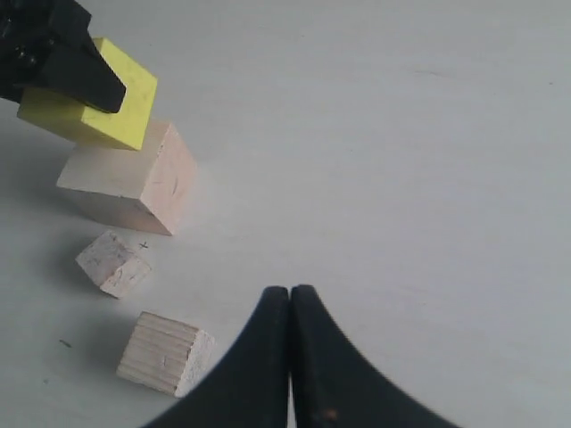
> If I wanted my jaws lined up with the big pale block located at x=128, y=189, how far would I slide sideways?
left 12.6 centimetres
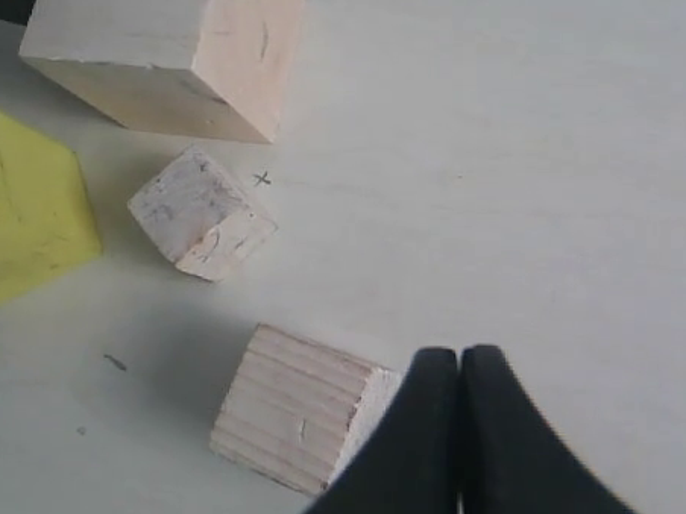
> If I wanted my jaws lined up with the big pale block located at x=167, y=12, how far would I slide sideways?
left 11.1 centimetres
